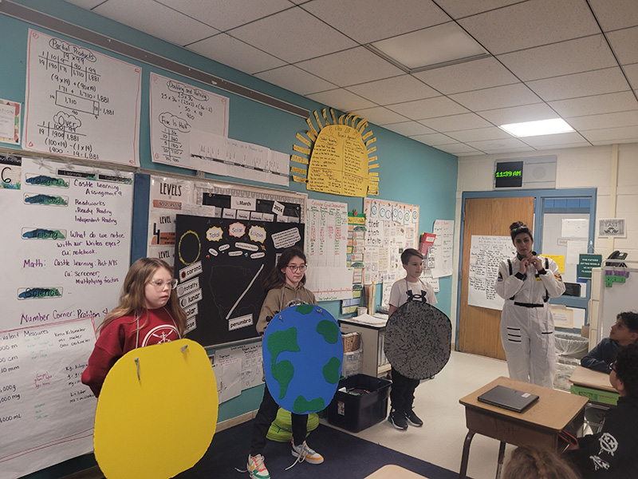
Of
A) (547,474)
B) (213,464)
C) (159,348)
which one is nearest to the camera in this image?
(547,474)

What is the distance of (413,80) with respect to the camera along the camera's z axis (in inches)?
132

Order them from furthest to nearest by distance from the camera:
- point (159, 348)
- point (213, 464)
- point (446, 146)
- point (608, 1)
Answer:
point (446, 146) > point (213, 464) > point (608, 1) > point (159, 348)

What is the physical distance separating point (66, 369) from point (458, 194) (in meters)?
5.30

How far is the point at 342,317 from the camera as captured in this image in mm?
4422

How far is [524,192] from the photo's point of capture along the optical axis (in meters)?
5.72

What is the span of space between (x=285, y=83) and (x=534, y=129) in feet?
8.92

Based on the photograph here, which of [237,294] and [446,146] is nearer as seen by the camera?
[237,294]

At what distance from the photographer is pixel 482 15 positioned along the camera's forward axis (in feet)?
7.68

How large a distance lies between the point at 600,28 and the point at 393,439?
117 inches

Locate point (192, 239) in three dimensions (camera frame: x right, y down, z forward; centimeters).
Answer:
(-84, 0, 297)

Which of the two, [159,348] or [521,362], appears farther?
[521,362]

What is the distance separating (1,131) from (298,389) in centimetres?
198

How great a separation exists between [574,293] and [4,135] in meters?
5.66

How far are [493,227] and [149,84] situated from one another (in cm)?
472

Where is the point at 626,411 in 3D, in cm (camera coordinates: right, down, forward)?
(117, 65, 170)

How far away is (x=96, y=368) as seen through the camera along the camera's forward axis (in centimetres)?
188

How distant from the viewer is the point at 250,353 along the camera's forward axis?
3.48 meters

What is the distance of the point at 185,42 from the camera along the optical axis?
2.88 m

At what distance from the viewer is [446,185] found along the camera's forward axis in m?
6.10

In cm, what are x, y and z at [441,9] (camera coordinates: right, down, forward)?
(63, -118, 230)

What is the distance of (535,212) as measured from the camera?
5.62 m
